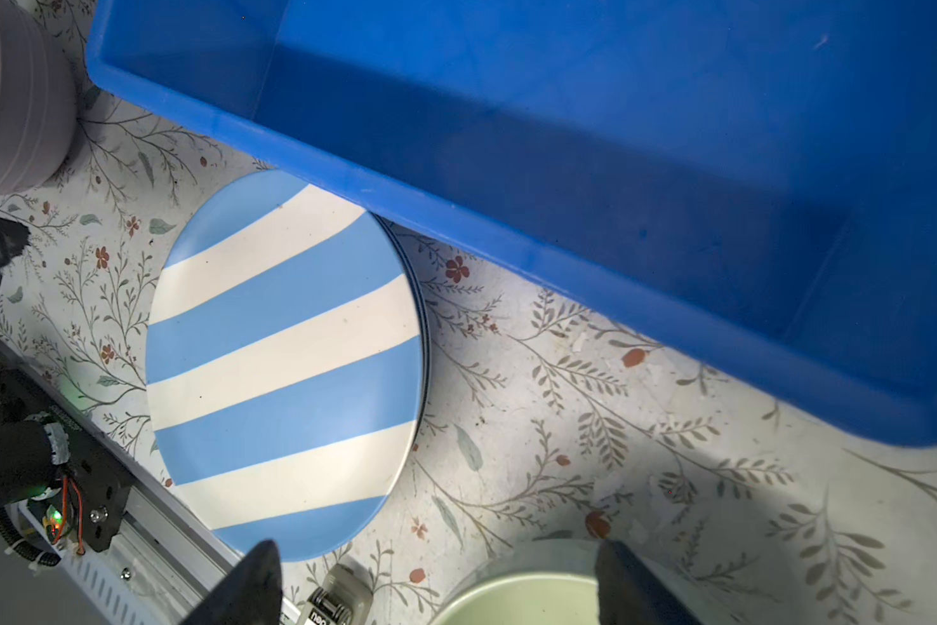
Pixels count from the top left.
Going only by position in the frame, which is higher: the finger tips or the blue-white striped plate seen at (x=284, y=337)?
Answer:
the blue-white striped plate seen at (x=284, y=337)
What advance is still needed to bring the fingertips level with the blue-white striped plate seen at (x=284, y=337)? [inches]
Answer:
6 inches
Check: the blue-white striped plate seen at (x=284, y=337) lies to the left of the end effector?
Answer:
yes
